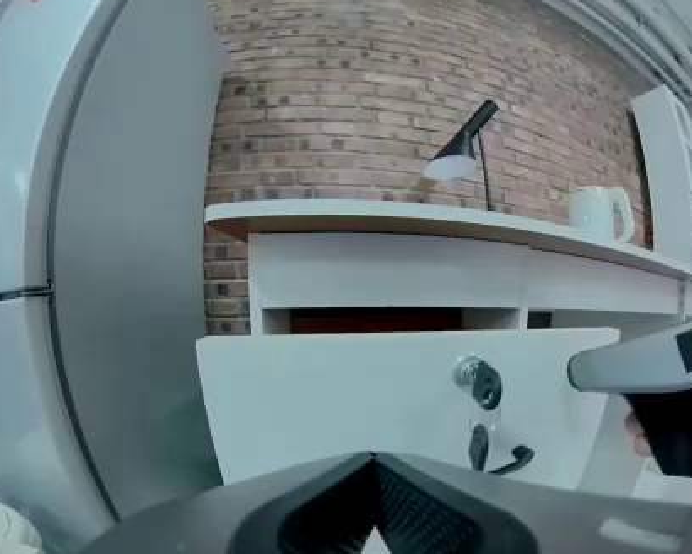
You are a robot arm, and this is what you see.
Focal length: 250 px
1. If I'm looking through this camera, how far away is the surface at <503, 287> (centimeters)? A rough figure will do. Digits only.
27
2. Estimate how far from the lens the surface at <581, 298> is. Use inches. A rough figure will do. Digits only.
11
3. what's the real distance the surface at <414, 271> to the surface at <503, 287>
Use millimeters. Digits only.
113
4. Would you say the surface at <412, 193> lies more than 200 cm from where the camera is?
no
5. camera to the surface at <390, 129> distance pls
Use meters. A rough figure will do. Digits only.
0.82
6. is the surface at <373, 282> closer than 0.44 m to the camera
yes
